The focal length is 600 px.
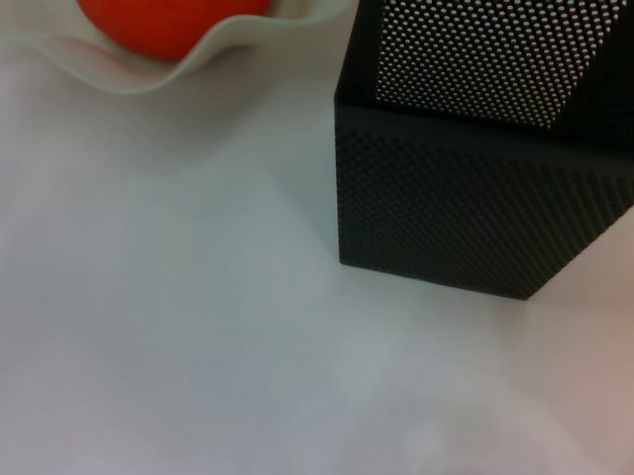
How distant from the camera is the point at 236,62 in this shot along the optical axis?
26.7cm

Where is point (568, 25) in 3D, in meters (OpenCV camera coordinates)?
(0.072, -0.063, 0.180)

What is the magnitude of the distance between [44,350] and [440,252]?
0.15 meters

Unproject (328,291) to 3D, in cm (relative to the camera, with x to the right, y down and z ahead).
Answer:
(0.2, 2.0, 22.7)

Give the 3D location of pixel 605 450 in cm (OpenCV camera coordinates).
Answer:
(9.5, 7.2, 20.4)

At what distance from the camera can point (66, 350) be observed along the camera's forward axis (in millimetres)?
223

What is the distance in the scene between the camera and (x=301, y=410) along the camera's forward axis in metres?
0.21

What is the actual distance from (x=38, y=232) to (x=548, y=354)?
200 millimetres

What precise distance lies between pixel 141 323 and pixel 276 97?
0.11m

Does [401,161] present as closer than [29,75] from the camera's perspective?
Yes

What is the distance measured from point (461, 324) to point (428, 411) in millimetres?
34

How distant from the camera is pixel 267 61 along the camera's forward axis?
26.6 cm

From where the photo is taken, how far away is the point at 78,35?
0.882 feet

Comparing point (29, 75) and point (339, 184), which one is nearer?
point (339, 184)

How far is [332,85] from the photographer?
0.859 feet

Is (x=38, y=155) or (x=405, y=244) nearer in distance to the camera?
(x=405, y=244)

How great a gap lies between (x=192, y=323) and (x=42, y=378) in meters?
0.06

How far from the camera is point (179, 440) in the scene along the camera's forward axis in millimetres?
210

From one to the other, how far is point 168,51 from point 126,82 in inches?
0.86

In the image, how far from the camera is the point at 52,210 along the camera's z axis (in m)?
0.24

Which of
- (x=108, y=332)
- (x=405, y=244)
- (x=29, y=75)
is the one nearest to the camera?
(x=405, y=244)

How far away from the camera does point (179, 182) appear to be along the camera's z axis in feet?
0.81

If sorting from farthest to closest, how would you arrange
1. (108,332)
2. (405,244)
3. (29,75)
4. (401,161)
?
(29,75) → (108,332) → (405,244) → (401,161)
